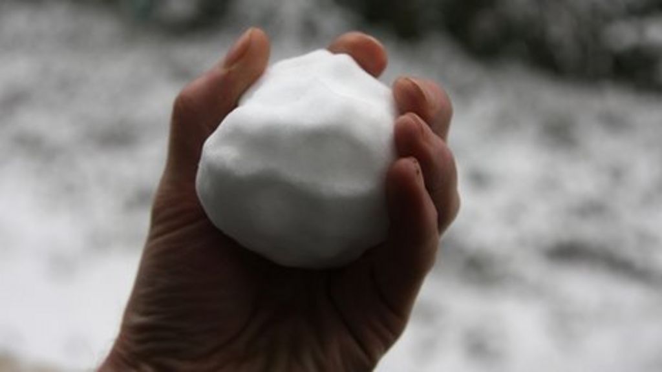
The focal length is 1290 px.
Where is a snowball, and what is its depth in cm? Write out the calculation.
Pixel: (303, 163)
Edge pixels: (264, 255), (349, 56)
Span in the image = √((349 - 264)² + (255 - 56)²) = 216 px
Physical span ≈ 7.7 cm
Depth = focal length · physical span / span in the image = 1290 · 7.7 / 216 = 46.0 cm
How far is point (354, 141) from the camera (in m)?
0.45
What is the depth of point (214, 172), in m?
0.46
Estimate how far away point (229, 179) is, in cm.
45.9
